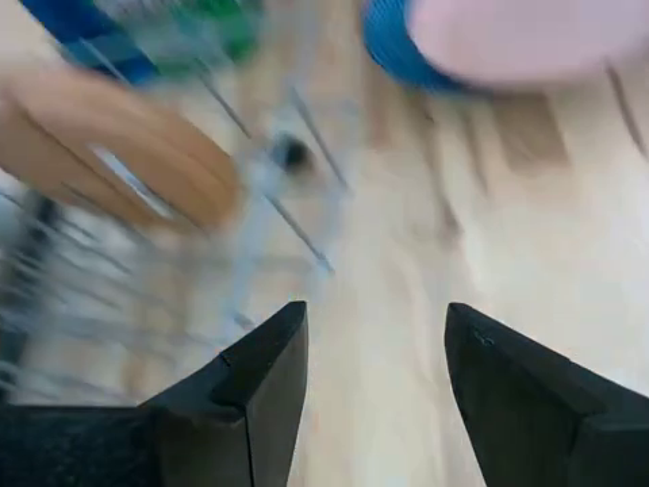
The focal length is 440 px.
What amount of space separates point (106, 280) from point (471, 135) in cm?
38.2

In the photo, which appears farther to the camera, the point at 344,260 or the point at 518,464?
the point at 344,260

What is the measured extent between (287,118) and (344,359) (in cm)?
26.2

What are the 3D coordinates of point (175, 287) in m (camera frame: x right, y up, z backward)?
(-0.142, -0.042, -0.414)

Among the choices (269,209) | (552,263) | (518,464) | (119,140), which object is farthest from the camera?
(269,209)

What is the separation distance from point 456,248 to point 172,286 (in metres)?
0.261

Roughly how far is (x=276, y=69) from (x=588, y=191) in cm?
35.0

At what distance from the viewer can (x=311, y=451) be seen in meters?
0.305

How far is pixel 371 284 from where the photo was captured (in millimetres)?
346

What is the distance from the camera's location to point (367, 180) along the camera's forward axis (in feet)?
1.283

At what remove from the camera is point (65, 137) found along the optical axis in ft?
0.781

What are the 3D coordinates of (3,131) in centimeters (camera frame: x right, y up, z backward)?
(-18.4, 6.4, -24.8)

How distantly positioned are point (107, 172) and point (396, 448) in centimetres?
25.2

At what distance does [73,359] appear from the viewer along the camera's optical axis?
0.418 metres

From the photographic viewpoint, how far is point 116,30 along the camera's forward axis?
491 mm

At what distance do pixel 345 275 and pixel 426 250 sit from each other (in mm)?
68

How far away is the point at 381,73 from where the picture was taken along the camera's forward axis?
1.455ft

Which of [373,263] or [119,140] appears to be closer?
[119,140]

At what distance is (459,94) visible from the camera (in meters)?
0.398

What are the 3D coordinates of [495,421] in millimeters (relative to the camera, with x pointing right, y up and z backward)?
(30, -32, -77)

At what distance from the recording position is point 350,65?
463 mm

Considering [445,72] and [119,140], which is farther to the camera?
[445,72]

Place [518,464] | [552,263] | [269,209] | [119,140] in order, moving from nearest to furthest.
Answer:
[518,464] → [119,140] → [552,263] → [269,209]
